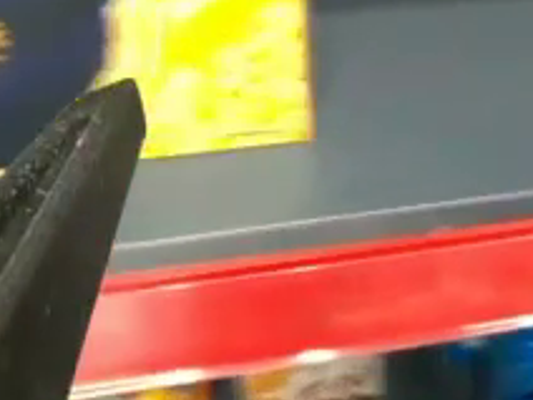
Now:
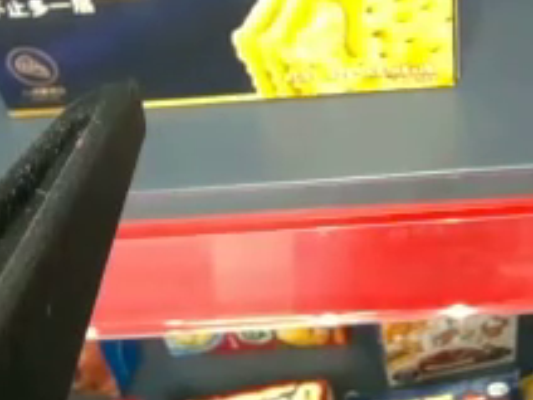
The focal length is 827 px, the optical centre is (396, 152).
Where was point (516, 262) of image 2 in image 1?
[368, 305]
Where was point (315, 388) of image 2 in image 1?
out of view
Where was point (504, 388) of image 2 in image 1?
out of view
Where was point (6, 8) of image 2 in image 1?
out of view
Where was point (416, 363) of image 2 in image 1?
out of view
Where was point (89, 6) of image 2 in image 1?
out of view
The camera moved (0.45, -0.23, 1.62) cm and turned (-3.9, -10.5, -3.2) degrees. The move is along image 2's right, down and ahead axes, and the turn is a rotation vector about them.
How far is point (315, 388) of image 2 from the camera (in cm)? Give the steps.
Match in image 1: out of view, so can't triangulate
Depth ≈ 56.2 cm
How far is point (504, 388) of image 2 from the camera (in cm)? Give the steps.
Match in image 1: out of view, so can't triangulate
Depth ≈ 49.1 cm
